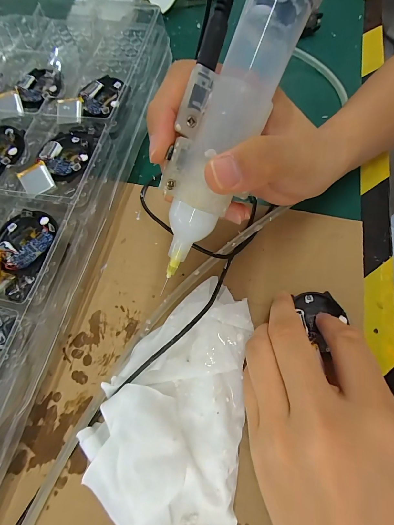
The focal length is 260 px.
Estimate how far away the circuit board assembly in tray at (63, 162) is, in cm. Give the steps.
Opposite edges: (22, 187), (97, 133)
Physical span ≈ 6.7 cm
Span in pixels = sqrt((97 - 22)^2 + (187 - 133)^2) = 92 px
Depth = focal length * physical span / span in pixels = 260 * 6.7 / 92 = 18.9 cm
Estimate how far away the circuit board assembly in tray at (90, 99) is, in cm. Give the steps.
Opposite edges: (57, 101), (120, 94)
Physical span ≈ 5.2 cm
Span in pixels = sqrt((120 - 57)^2 + (101 - 94)^2) = 63 px
Depth = focal length * physical span / span in pixels = 260 * 5.2 / 63 = 21.5 cm
